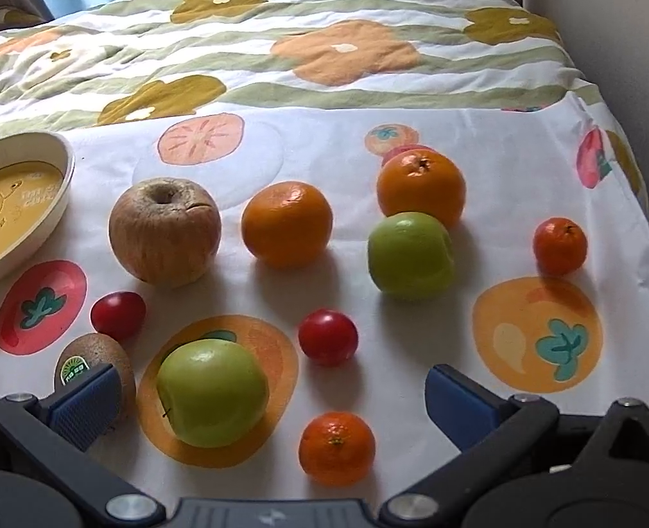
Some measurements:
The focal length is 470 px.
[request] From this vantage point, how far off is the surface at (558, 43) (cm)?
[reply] Around 86.3 cm
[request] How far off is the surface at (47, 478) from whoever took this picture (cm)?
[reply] Around 6.0 cm
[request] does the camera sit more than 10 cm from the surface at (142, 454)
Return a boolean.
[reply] True
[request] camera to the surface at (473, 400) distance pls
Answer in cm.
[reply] Around 10.9 cm
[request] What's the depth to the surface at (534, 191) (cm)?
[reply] Around 35.0 cm
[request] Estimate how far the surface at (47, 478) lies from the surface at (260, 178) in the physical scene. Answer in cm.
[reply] Around 33.0 cm
